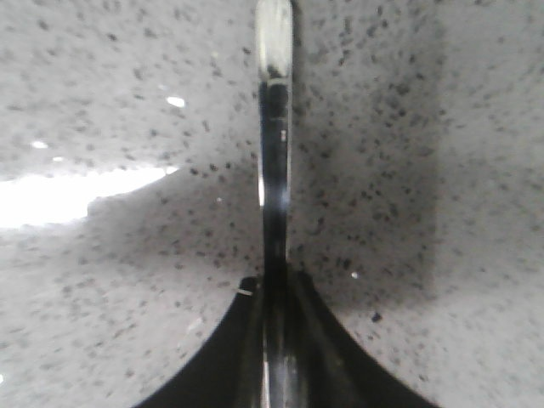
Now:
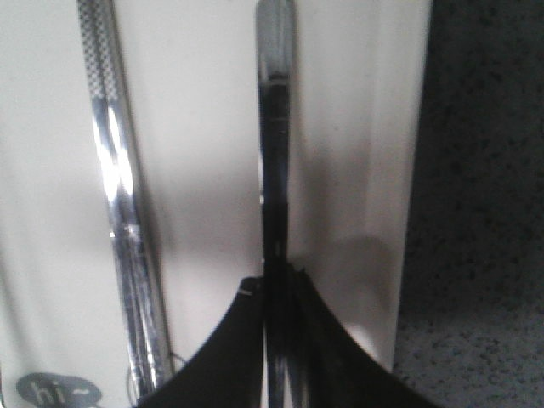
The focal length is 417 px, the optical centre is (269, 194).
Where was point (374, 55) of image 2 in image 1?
out of view
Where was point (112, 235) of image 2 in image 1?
out of view
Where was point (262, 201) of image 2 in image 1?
moved
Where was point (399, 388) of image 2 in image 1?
on the gripper
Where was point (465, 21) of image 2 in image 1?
out of view
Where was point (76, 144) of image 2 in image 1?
out of view
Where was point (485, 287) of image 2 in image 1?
out of view
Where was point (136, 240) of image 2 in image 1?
out of view
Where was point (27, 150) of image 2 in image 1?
out of view
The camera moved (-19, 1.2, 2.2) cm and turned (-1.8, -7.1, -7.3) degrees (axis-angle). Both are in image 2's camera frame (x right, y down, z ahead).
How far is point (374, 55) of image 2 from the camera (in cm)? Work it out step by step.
Same point in image 1: out of view, so can't triangulate
Depth by eye ≈ 10.5 cm
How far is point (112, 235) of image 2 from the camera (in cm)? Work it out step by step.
Same point in image 1: out of view, so can't triangulate
Depth by eye ≈ 12.8 cm
